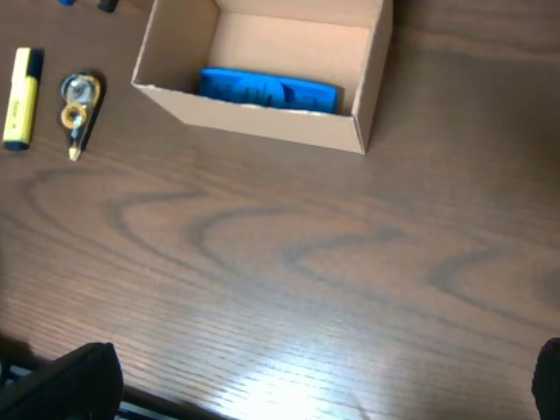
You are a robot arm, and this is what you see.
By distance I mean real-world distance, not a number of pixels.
| the point at (107,34) distance from the point at (29,161) | 16.6 centimetres |
| which nearer the point at (107,34) or the point at (553,163) | The point at (553,163) |
| sensor-to-point at (284,262) distance | 41.8 centimetres |
| the point at (521,56) z-depth | 39.2 centimetres |
| far object the point at (67,0) vs the point at (326,359) | The point at (67,0) |
| depth reading for the point at (29,161) | 50.9 centimetres |
